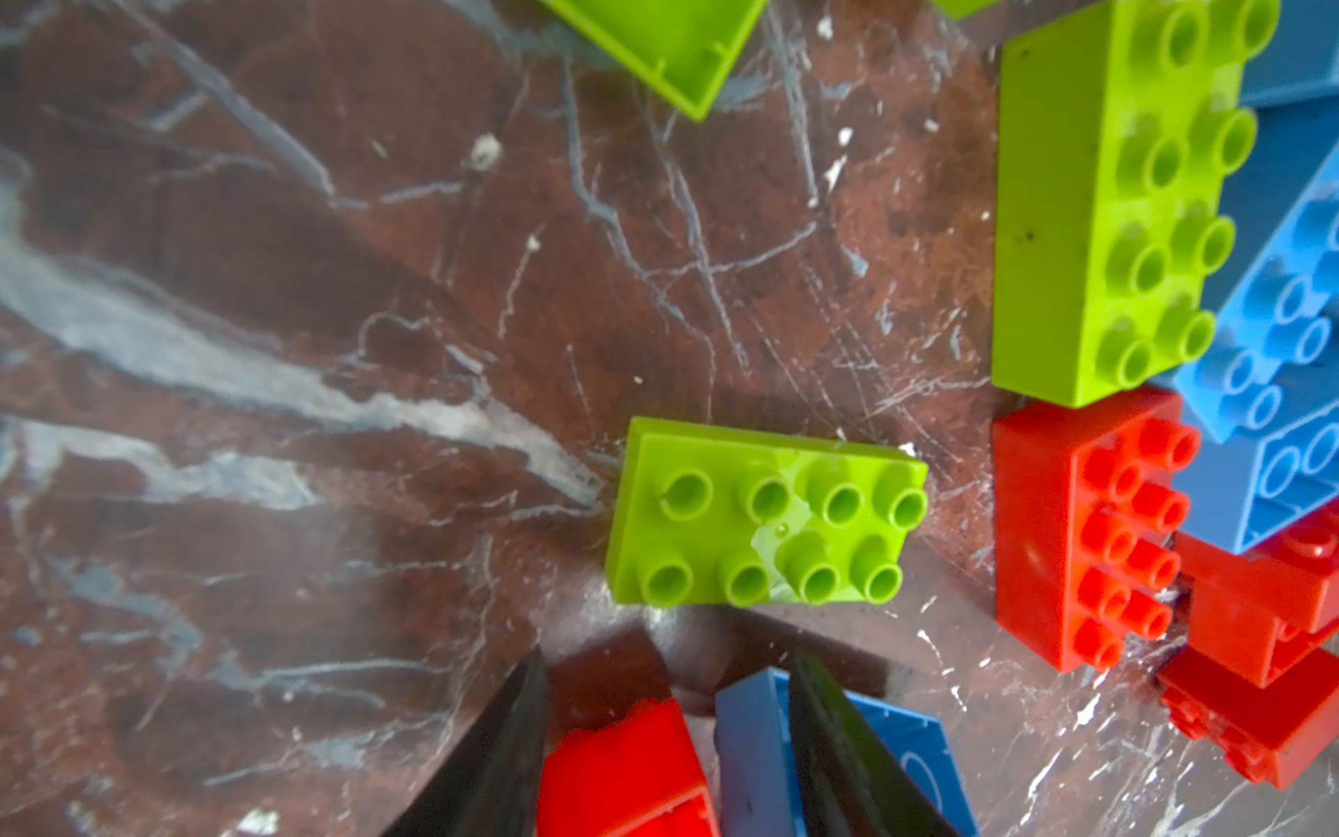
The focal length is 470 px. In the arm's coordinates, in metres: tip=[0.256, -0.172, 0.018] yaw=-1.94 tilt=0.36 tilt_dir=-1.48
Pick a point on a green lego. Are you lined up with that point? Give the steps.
Green lego: at (676, 42)
Where the gripper would land: (653, 649)
Gap right in the image ≈ 0.001 m
Gap up in the image ≈ 0.102 m
Image right, in the arm's axes = (cos(yaw), sin(yaw)) = (cos(-1.94), sin(-1.94)) = (-0.361, -0.933)
Image up, in the arm's axes = (-sin(yaw), cos(yaw)) = (0.933, -0.361)
Move = gap right × image right + gap up × image up = 0.001 × (-0.361, -0.933) + 0.102 × (0.933, -0.361) = (0.095, -0.038) m
New position = tip + move = (0.256, -0.172) + (0.095, -0.038) = (0.351, -0.210) m
Distance to move = √(0.095² + (-0.038)²) = 0.102 m
Lined up (within 0.02 m)? 0.102 ≥ 0.02, so no
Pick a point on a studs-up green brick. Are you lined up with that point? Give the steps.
Studs-up green brick: at (750, 518)
Where the gripper would land: (653, 649)
Gap right in the image ≈ 0.014 m
Gap up in the image ≈ 0.035 m
Image right, in the arm's axes = (cos(yaw), sin(yaw)) = (cos(-1.94), sin(-1.94)) = (-0.361, -0.933)
Image up, in the arm's axes = (-sin(yaw), cos(yaw)) = (0.933, -0.361)
Move = gap right × image right + gap up × image up = 0.014 × (-0.361, -0.933) + 0.035 × (0.933, -0.361) = (0.028, -0.026) m
New position = tip + move = (0.256, -0.172) + (0.028, -0.026) = (0.284, -0.198) m
Distance to move = √(0.028² + (-0.026)²) = 0.038 m
Lined up (within 0.02 m)? 0.038 ≥ 0.02, so no
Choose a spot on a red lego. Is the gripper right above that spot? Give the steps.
Red lego: at (1090, 510)
Where the gripper would land: (653, 649)
Gap right in the image ≈ 0.100 m
Gap up in the image ≈ 0.024 m
Image right, in the arm's axes = (cos(yaw), sin(yaw)) = (cos(-1.94), sin(-1.94)) = (-0.361, -0.933)
Image up, in the arm's axes = (-sin(yaw), cos(yaw)) = (0.933, -0.361)
Move = gap right × image right + gap up × image up = 0.100 × (-0.361, -0.933) + 0.024 × (0.933, -0.361) = (-0.014, -0.102) m
New position = tip + move = (0.256, -0.172) + (-0.014, -0.102) = (0.242, -0.274) m
Distance to move = √((-0.014)² + (-0.102)²) = 0.103 m
Lined up (within 0.02 m)? 0.103 ≥ 0.02, so no
